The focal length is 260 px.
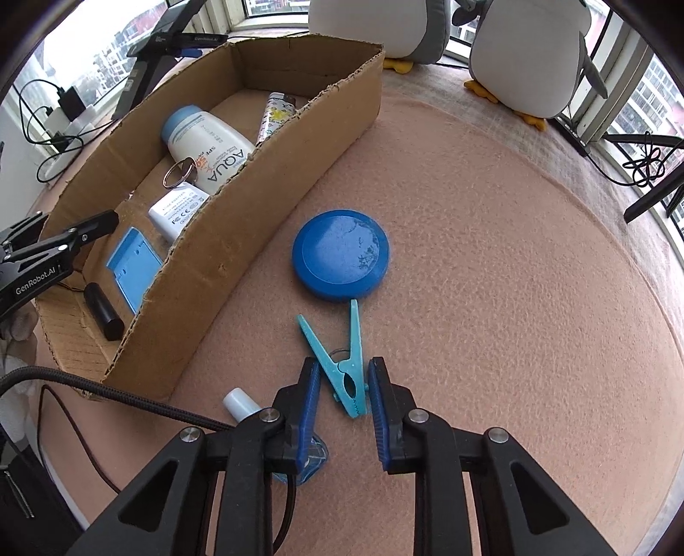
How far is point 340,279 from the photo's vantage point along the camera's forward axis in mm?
126

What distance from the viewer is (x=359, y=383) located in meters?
0.12

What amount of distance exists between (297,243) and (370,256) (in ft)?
0.12

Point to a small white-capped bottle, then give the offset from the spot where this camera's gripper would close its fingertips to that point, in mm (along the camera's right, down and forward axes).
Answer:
(240, 402), offset (-50, 14, -17)

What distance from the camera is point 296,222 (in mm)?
150

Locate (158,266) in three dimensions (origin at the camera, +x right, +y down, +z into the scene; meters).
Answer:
(-0.112, -0.018, 0.131)

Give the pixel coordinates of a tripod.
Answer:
[653,196]

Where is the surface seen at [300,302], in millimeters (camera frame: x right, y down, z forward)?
(-22, 3, 136)

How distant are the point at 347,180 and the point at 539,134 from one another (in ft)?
0.77

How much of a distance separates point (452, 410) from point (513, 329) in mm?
58

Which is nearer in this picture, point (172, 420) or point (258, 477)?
point (258, 477)

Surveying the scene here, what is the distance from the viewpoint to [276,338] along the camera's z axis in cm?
13.1

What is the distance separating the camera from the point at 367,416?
12.0 centimetres

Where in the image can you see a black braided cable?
(107, 389)

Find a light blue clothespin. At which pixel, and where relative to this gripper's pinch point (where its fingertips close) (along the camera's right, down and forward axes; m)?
(355, 329), offset (0.005, -0.021, -0.004)

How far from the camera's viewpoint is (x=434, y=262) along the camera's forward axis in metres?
0.14

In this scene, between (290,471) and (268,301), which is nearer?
(290,471)

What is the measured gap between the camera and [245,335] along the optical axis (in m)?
0.13

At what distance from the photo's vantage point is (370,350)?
0.423 ft

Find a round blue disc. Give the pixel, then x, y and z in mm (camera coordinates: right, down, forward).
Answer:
(341, 253), at (-1, -21, 129)

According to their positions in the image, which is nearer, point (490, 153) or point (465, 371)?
point (465, 371)

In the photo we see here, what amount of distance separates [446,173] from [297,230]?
0.363 feet
